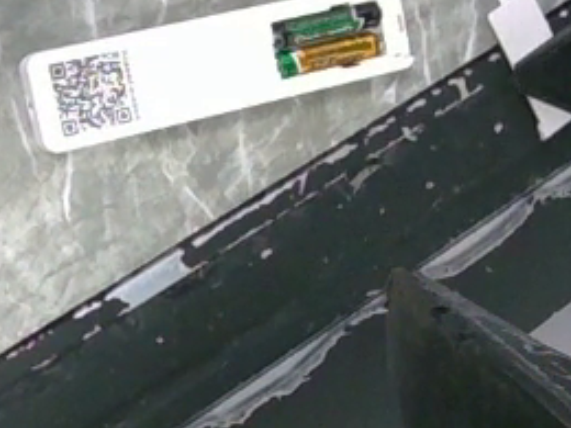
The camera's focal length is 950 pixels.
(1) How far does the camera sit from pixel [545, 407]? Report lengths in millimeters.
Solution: The distance between the lens and pixel [545, 407] is 95 millimeters.
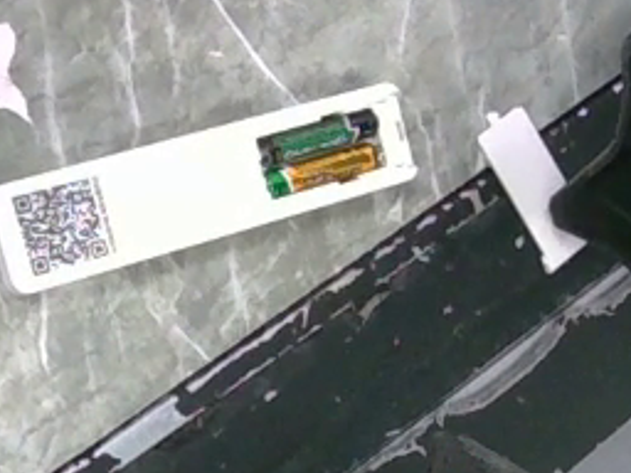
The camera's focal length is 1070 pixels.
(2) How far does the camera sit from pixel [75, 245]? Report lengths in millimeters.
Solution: The distance between the lens and pixel [75, 245] is 329 millimeters.
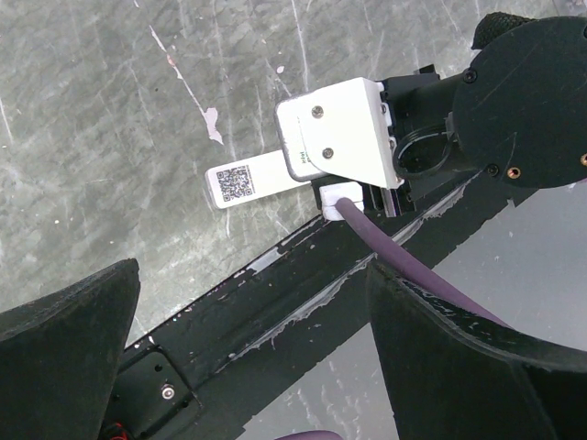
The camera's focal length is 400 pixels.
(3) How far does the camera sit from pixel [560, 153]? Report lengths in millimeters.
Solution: The distance between the lens and pixel [560, 153] is 139 millimeters.
